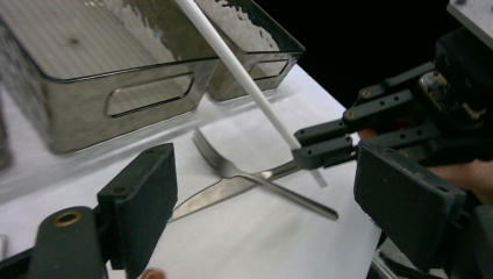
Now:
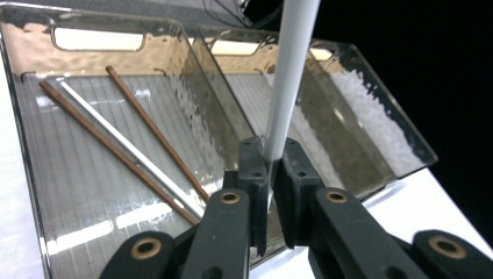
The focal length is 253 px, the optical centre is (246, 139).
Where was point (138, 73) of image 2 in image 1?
out of view
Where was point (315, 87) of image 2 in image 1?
out of view
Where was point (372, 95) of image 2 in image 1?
[235, 7]
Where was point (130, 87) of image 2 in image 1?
out of view
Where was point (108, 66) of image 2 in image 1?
out of view
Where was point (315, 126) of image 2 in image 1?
[153, 26]
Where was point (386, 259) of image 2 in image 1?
on the gripper
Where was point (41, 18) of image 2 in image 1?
out of view
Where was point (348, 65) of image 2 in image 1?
out of view
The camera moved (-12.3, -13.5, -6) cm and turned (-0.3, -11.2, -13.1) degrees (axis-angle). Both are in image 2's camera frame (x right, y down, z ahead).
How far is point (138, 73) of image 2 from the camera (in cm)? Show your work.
Match in image 1: out of view, so can't triangulate
Depth ≈ 31.6 cm
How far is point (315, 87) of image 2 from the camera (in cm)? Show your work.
Match in image 1: out of view, so can't triangulate
Depth ≈ 37.2 cm
